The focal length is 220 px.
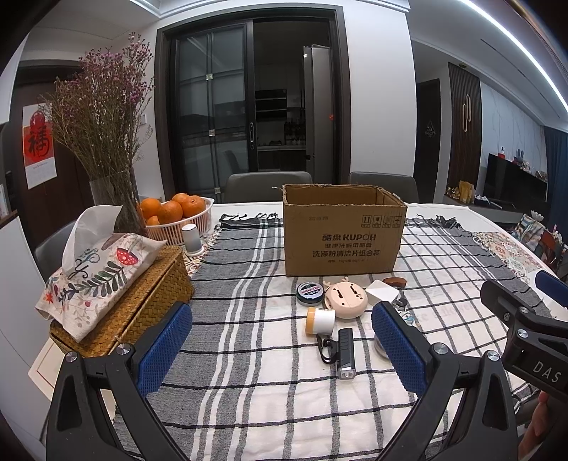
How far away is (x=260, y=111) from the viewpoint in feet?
10.666

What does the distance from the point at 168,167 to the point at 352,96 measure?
160.7cm

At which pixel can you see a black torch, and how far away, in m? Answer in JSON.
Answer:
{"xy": [345, 353], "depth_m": 0.242}

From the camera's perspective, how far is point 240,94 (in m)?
1.417

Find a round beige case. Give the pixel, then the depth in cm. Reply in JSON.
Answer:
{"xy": [345, 301], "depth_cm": 31.9}

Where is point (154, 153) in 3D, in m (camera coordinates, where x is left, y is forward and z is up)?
(1.086, 1.531, 0.747)

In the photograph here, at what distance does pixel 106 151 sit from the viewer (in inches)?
12.43

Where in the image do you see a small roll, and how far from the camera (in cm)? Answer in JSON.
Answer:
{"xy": [320, 321], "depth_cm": 28.5}

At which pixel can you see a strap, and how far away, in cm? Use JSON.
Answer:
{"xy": [325, 349], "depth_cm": 27.7}

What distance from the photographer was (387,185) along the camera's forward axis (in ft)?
2.952

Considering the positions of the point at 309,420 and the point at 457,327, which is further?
the point at 457,327

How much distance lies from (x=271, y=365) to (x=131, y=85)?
606 millimetres

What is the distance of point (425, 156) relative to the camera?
278.4 cm

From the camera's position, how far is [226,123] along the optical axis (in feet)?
5.041

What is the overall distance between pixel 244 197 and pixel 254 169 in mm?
913

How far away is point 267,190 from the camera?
34.88 inches

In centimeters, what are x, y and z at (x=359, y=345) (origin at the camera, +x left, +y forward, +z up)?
(-11.2, 27.7, -15.2)

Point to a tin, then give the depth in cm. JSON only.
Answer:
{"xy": [310, 293], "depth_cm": 36.0}

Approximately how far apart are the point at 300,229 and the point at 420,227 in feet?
1.626

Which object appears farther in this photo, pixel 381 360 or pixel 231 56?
pixel 231 56

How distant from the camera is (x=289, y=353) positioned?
0.905ft

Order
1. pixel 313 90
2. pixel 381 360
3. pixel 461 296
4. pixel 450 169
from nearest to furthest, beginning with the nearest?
pixel 381 360, pixel 461 296, pixel 313 90, pixel 450 169

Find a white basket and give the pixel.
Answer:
[199,222]
